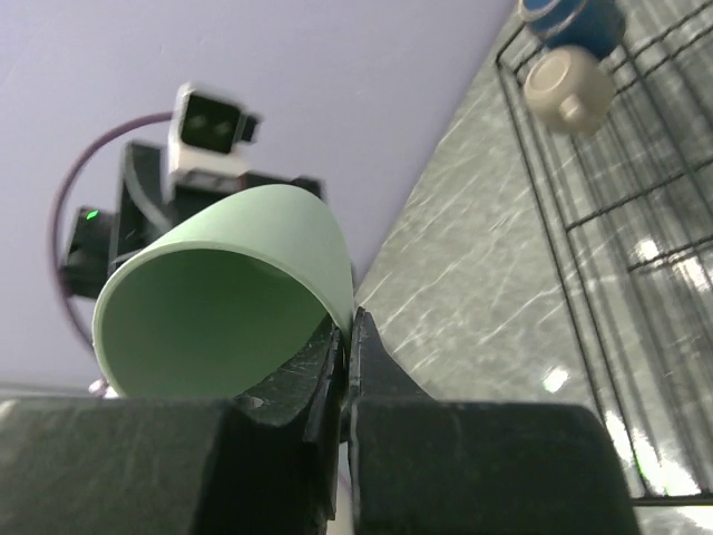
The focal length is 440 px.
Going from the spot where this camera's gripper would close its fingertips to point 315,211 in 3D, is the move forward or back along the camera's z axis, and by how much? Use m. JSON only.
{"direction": "forward", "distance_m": 0.027}

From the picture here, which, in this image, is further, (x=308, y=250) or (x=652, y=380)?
(x=652, y=380)

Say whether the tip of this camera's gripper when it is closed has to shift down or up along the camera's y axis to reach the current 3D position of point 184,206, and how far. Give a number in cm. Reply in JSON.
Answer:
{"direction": "up", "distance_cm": 5.9}

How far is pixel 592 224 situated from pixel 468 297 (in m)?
0.193

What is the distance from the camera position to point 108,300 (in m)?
0.123

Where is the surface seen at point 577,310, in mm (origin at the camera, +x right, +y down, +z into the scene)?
(243, 51, 496)

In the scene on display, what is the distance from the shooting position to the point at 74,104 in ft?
1.845

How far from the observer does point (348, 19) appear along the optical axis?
64.3cm

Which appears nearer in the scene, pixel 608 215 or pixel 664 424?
pixel 664 424

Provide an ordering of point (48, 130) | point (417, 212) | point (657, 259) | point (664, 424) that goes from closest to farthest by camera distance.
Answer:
1. point (664, 424)
2. point (657, 259)
3. point (48, 130)
4. point (417, 212)

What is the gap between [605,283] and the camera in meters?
0.478

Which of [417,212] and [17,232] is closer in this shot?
[17,232]

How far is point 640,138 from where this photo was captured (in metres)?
0.491

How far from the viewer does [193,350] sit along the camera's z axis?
0.162 meters

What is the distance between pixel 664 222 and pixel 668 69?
0.600 feet

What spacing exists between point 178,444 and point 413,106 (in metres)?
0.777

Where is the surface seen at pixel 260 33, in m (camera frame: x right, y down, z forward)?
(-0.146, -0.323, 0.606)

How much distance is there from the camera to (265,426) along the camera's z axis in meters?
0.042

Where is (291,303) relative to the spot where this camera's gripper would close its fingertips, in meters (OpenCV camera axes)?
(-0.028, -0.001, 0.050)

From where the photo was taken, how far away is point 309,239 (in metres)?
0.146

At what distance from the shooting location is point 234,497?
0.039 m

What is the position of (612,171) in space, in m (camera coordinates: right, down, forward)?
(0.289, -0.110, 0.507)

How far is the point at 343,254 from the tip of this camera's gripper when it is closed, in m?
0.030

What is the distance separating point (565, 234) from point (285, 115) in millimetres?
436

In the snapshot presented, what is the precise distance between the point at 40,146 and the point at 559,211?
2.235ft

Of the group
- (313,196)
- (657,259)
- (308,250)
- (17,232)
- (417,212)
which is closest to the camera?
(308,250)

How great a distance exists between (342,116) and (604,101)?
0.431m
